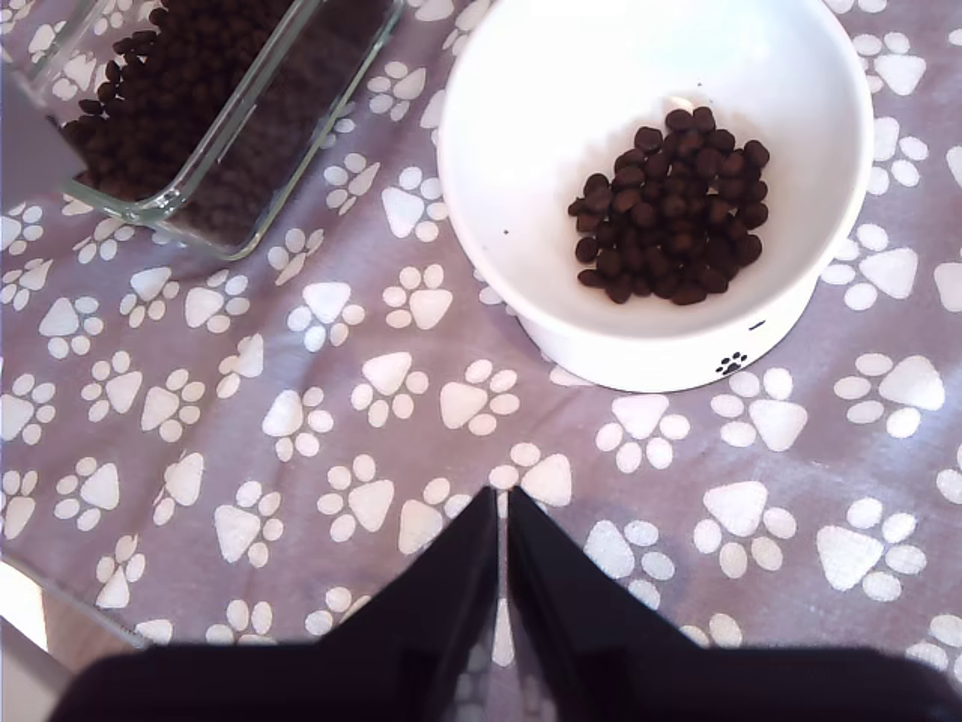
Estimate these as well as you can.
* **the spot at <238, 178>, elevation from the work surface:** 3.4 cm
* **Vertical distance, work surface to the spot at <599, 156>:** 4.1 cm
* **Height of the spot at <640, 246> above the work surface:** 4.0 cm
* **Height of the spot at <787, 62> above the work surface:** 6.0 cm
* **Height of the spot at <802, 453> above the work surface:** 0.0 cm
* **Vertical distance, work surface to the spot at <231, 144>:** 5.2 cm
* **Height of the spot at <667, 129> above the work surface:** 4.1 cm
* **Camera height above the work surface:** 25.3 cm
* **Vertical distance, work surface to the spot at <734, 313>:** 5.1 cm
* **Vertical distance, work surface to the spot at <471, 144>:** 7.3 cm
